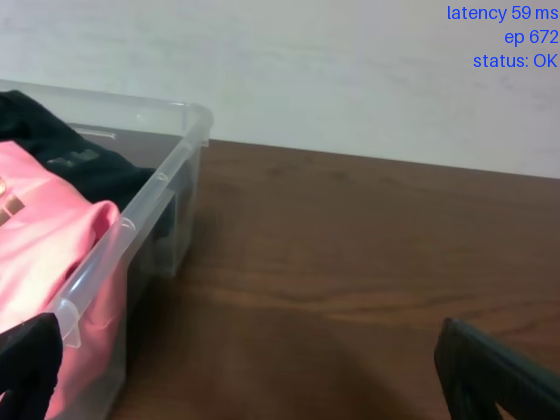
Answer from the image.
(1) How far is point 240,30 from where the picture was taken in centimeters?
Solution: ~52.7 cm
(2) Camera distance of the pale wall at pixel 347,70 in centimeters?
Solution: ~55.4 cm
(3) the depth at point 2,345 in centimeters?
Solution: ~7.0 cm
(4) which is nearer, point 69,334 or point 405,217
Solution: Point 69,334
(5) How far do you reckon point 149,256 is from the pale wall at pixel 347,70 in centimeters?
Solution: ~39.5 cm
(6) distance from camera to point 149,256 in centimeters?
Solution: ~32.2 cm
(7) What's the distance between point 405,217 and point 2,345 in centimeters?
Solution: ~46.7 cm
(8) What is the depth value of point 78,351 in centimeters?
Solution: ~16.6 cm
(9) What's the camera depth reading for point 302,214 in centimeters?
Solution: ~46.2 cm
